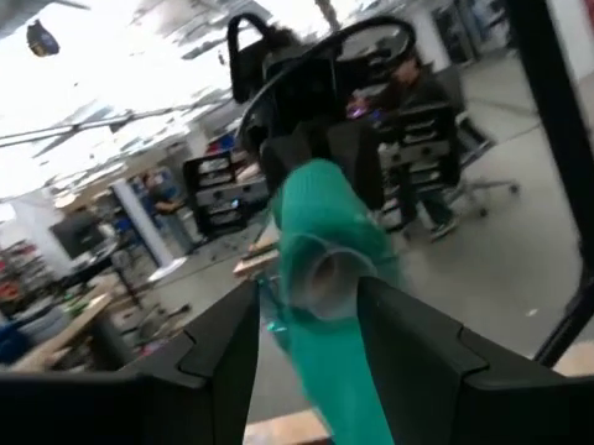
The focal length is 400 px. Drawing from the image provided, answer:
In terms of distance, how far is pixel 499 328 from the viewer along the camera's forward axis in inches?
80.25

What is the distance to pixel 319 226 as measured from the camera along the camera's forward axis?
0.397ft

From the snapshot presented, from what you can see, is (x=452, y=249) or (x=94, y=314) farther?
(x=452, y=249)

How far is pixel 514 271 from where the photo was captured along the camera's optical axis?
2.40 metres

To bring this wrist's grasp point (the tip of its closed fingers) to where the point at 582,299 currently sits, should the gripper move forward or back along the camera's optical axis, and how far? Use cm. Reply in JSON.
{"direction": "forward", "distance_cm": 46.6}

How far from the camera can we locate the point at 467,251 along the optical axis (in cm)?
281.1

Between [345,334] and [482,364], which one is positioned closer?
[482,364]

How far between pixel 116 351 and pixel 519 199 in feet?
9.88

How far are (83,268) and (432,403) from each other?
159.96 inches

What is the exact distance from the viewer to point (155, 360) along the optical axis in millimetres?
61

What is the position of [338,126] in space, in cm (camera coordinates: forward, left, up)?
(25.5, -2.6, 6.0)

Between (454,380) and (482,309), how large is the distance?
2412 mm

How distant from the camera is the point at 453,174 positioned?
26.4 cm

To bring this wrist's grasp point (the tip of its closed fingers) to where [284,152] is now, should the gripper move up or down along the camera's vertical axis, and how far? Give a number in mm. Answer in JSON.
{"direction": "up", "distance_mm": 62}

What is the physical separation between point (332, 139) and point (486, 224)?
314.4cm

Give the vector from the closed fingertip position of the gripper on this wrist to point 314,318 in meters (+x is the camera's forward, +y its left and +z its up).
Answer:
(0.016, -0.002, -0.010)

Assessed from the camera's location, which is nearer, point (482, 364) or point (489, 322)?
point (482, 364)

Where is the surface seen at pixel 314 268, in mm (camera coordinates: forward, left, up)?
(122, -5, -14)

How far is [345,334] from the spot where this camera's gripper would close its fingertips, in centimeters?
2.6

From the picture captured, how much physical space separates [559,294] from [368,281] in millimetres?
2375

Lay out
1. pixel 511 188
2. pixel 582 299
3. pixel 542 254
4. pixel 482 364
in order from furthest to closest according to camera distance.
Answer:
pixel 511 188 > pixel 542 254 > pixel 582 299 > pixel 482 364

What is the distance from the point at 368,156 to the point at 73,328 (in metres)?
1.97

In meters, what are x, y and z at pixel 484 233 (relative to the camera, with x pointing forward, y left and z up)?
(2.950, -1.344, -0.076)

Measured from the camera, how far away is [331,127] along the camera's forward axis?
25.7 centimetres

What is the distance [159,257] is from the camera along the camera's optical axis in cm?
320.2

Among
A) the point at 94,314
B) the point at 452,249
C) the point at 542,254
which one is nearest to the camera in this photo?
the point at 94,314

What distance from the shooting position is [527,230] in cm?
271.7
